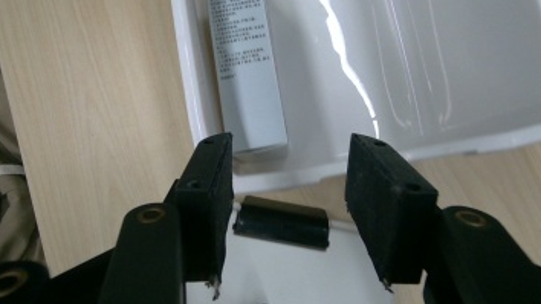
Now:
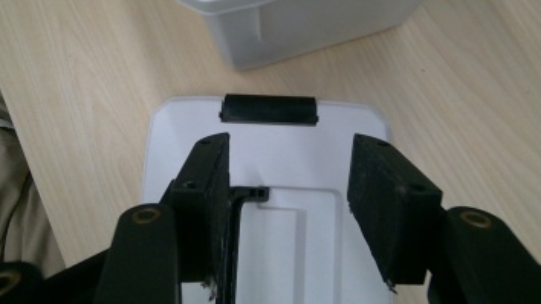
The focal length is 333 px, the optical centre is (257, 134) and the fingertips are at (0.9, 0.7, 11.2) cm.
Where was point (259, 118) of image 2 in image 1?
[271, 235]
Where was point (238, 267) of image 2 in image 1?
out of view
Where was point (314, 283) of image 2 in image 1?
out of view
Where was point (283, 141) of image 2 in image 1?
[292, 261]
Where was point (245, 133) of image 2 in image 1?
[256, 248]
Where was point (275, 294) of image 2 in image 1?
out of view
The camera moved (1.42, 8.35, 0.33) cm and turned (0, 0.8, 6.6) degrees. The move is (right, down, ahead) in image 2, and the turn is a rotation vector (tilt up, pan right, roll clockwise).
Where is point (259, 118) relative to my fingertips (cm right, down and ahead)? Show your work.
Match in image 1: (271, 235)
Lens distortion: small
Without the rotation = (271, 235) rotated by (0, -0.8, -6.6) degrees = (278, 233)
Disparity in y = 233 − 118 = 115 px
Pixels from centre = 233 − 134 = 99 px
Depth = (focal length × move down − pixels from centre × move ahead) ÷ disparity = (333 × 8.35 − 99 × 0.33) ÷ 115 = (2780.55 − 32.67) ÷ 115 = 2747.88 ÷ 115 = 23.9 cm
Right of the camera = (x − centre x) × depth ÷ focal length = (259 − 257) × 23.9 ÷ 333 = 0.1 cm
Down from the camera = (y − centre y) × depth ÷ focal length = (118 − 134) × 23.9 ÷ 333 = -1.1 cm
Offset = (right, down, depth) − fingertips = (0.1, -1.1, 23.9) − (0.9, 0.7, 11.2) = (-0.8, -1.8, 12.7) cm
Between the fingers? no
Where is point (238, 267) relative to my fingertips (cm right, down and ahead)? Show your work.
Match in image 1: out of view, so can't triangulate
Estimated depth ≈ 22.4 cm
Right of the camera = (x − centre x) × depth ÷ focal length = (238 − 257) × 22.4 ÷ 333 = -1.3 cm
Down from the camera = (y − centre y) × depth ÷ focal length = (267 − 134) × 22.4 ÷ 333 = 8.9 cm
Offset = (right, down, depth) − fingertips = (-1.3, 8.9, 22.4) − (0.9, 0.7, 11.2) = (-2.2, 8.2, 11.2) cm
Between the fingers? no
